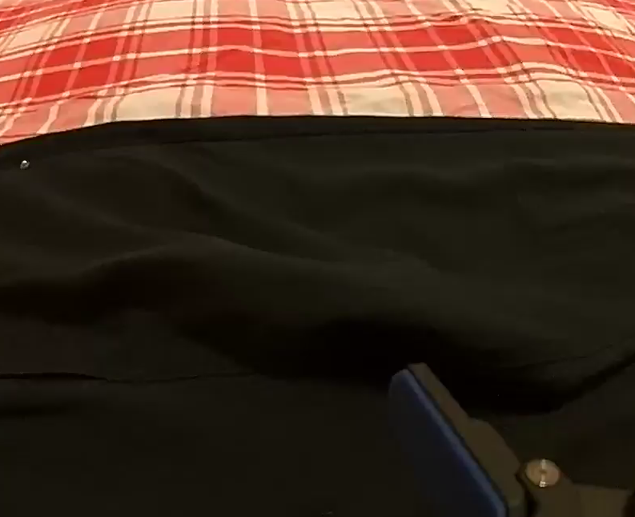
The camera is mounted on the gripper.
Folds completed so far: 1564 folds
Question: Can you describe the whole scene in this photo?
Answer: A large piece of black fabric with soft wrinkles fills most of the view, lying next to a checked cloth in red, white and pink. At the lower right, part of a gripper with a blue pad and a round metal fastener reaches into the frame.

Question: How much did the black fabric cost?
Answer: The photo doesn't show what the black fabric cost, so I can't tell.

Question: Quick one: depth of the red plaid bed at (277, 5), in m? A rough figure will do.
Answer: Approx. 0.45 metres.

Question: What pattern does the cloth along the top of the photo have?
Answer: It has a plaid pattern of crossing stripes and blocks.

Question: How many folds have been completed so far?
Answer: 1564 folds

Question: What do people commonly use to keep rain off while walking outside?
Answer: An umbrella

